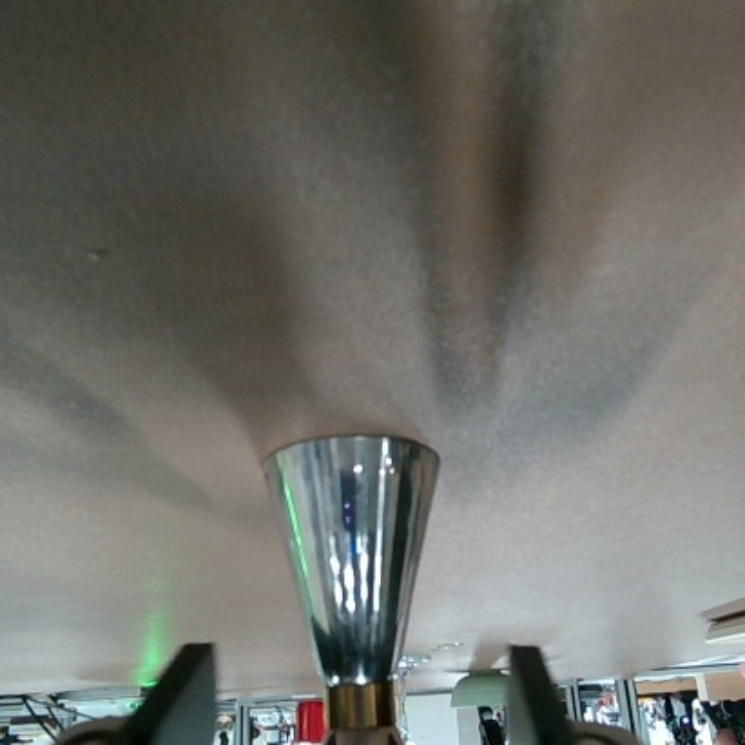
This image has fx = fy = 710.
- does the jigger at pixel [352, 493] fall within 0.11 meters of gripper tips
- Yes
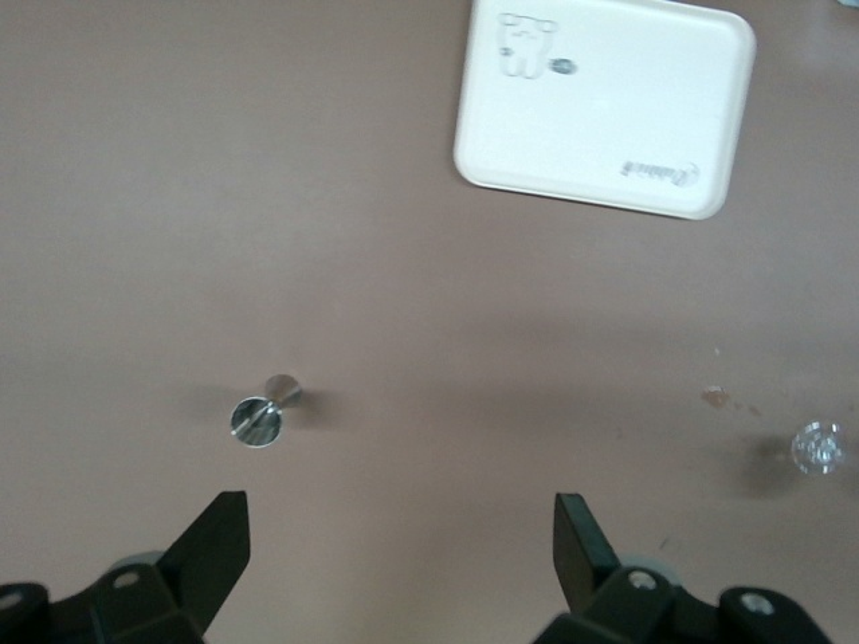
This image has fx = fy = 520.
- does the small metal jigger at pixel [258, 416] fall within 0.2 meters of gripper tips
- No
